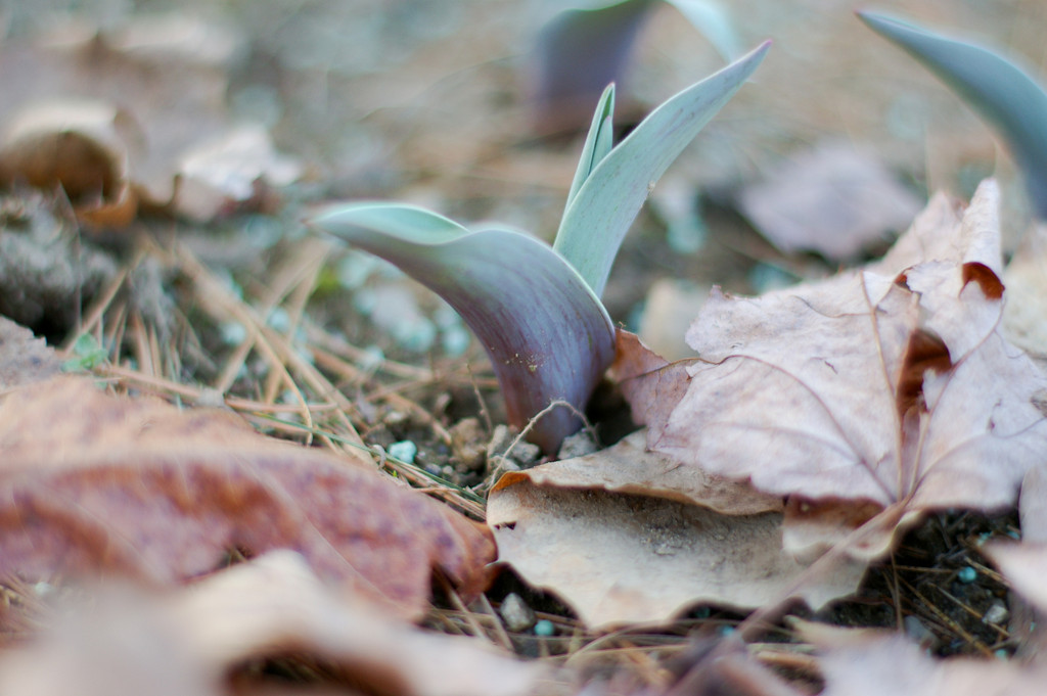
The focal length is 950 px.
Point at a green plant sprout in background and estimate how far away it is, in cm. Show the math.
Location: (535, 274)
Opposite edges: (472, 331), (768, 45)
Apparent span = sqrt((768 - 472)^2 + (331 - 45)^2) = 412 px
Actual span ≈ 7.9 cm
Distance from the camera = focal length * actual span / apparent span = 950 * 7.9 / 412 = 18.2 cm
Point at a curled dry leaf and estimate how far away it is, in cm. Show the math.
Location: (644, 538)
Opposite edges: (487, 510), (861, 572)
Apparent span = sqrt((861 - 487)^2 + (572 - 510)^2) = 379 px
Actual span ≈ 7.0 cm
Distance from the camera = focal length * actual span / apparent span = 950 * 7.0 / 379 = 17.5 cm
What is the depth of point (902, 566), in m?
0.17
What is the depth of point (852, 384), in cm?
17.1
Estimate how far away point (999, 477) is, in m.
0.16
